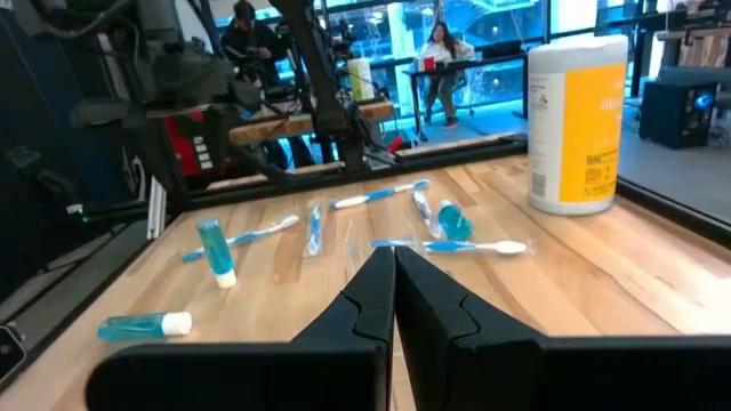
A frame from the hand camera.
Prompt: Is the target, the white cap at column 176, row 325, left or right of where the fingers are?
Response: left

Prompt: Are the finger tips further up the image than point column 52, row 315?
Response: yes

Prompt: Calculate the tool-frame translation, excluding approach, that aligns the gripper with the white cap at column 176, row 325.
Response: 8.0 inches left; 7.7 inches down

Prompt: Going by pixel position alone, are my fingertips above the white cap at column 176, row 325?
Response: yes

